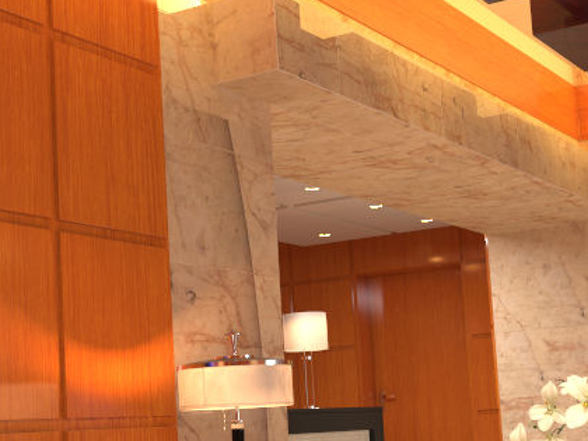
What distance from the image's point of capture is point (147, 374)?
5.33 meters

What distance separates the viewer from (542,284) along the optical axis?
38.3 feet

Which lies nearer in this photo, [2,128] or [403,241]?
[2,128]

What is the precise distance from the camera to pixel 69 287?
495 cm

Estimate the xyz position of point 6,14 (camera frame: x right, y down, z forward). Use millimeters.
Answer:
(-1138, -814, 4877)

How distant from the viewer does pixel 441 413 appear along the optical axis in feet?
45.3

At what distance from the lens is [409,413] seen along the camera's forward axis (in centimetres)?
1398

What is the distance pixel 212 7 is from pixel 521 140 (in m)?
3.52

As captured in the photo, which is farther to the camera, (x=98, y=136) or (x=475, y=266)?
(x=475, y=266)

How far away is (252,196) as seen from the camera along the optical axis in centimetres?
641

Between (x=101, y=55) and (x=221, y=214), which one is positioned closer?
(x=101, y=55)

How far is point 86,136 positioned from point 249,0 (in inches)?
55.7

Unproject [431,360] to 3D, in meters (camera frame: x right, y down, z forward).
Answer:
(1.53, 1.56, 13.92)

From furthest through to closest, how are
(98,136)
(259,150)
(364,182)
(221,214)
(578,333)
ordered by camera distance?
(578,333)
(364,182)
(259,150)
(221,214)
(98,136)

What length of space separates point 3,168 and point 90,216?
0.53 metres

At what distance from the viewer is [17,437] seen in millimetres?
4563

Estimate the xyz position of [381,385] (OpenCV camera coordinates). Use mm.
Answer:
(993, 1887, 14193)

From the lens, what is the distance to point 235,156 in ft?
20.7

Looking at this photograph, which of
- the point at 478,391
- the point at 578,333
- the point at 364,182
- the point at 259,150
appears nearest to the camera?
the point at 259,150

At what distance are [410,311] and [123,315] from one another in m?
9.13

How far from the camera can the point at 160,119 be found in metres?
5.68

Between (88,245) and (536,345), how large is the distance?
24.0ft

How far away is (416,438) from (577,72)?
4.54m
